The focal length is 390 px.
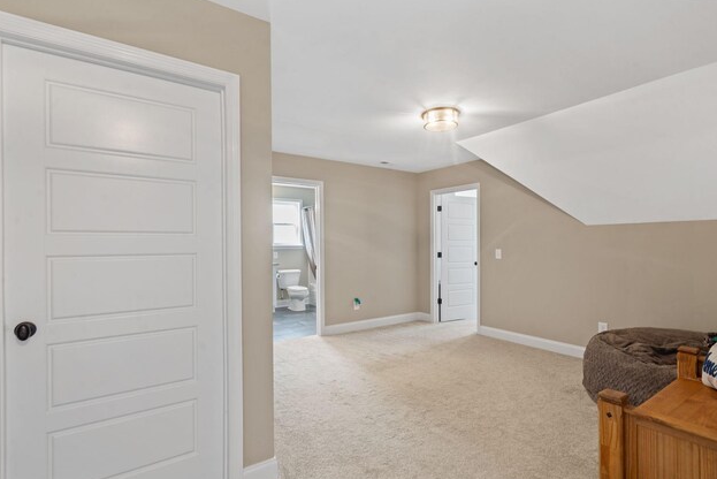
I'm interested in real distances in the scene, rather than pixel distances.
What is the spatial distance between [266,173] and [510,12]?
1.41 m

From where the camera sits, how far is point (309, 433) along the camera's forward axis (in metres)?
2.48

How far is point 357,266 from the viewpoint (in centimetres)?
530

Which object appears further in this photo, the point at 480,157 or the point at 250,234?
the point at 480,157

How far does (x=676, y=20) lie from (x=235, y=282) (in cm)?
247

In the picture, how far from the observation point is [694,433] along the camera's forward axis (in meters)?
1.01

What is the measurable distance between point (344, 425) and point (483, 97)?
2.52 m

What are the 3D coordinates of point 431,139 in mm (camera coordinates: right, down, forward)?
(758, -1041, 4089)

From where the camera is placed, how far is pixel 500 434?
2.44 metres

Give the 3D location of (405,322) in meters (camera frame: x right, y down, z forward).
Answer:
(0.69, 1.23, 5.74)

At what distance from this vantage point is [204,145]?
184 cm

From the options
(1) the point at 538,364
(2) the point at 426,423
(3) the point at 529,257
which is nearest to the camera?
(2) the point at 426,423

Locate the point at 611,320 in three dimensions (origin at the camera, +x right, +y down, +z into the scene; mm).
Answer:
(2461, 789, 3801)

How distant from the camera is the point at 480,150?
4.09m

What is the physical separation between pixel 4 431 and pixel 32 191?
884 millimetres

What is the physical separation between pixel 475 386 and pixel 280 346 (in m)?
2.30

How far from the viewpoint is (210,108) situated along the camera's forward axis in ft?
6.11

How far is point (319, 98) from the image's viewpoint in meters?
2.97

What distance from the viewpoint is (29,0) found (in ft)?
4.74

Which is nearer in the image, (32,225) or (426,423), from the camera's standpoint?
(32,225)

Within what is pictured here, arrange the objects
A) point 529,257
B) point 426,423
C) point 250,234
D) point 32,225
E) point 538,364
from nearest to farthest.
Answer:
point 32,225, point 250,234, point 426,423, point 538,364, point 529,257

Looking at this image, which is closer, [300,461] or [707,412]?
[707,412]

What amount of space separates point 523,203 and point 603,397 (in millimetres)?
3711
